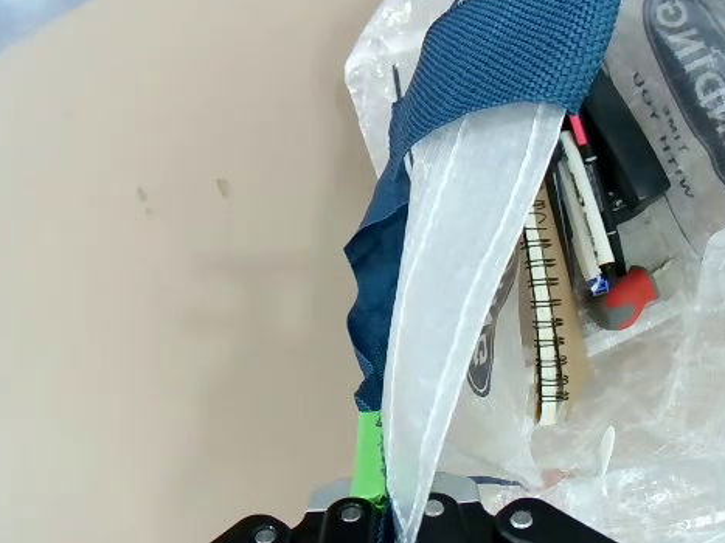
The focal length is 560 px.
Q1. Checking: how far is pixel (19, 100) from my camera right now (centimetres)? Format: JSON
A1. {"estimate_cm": 37.1}

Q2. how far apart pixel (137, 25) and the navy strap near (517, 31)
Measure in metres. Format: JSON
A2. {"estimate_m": 0.363}

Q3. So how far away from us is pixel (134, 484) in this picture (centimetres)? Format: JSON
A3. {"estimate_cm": 36.5}

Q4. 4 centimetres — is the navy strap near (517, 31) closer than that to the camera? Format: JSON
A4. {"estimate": false}

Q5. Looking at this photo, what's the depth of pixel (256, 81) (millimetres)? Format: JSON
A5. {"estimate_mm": 368}

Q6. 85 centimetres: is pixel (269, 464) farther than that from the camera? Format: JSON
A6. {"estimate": false}

